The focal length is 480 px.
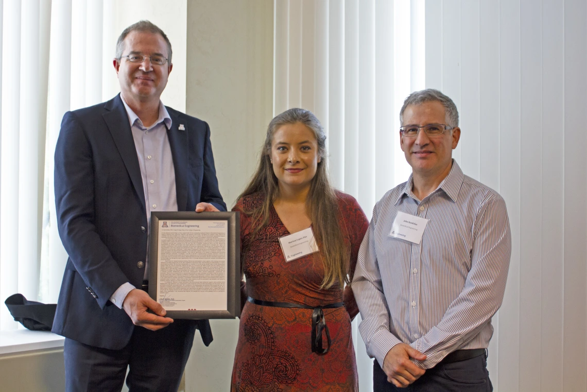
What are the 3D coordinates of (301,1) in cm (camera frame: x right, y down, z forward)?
(6, -131, 321)

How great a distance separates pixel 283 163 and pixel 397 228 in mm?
530

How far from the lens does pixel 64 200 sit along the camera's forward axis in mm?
1790

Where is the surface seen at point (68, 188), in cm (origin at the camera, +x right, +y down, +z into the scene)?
(-84, -3, 179)

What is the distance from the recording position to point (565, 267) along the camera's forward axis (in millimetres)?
2359

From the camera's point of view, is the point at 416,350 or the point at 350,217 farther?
the point at 350,217

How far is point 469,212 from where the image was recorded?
5.49 ft

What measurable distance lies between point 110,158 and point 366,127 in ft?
5.49

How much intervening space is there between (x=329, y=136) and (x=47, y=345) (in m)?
2.02

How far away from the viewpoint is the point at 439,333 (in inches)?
61.6

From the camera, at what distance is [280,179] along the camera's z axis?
1.98 m

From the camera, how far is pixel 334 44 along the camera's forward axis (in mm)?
3119

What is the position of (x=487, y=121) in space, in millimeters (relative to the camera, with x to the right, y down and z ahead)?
(1043, -397, 2557)

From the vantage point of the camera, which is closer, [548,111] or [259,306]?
[259,306]

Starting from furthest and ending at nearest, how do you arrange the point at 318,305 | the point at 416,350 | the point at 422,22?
the point at 422,22
the point at 318,305
the point at 416,350

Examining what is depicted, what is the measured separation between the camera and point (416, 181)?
1844 mm

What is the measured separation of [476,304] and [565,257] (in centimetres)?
109

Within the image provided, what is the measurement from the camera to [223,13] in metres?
3.07

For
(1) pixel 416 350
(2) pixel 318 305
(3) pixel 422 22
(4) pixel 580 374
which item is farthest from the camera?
(3) pixel 422 22

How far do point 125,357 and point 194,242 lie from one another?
0.54 m

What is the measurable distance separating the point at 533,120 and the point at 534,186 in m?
0.34

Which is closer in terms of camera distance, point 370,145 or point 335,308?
point 335,308

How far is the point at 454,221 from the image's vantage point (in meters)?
1.69
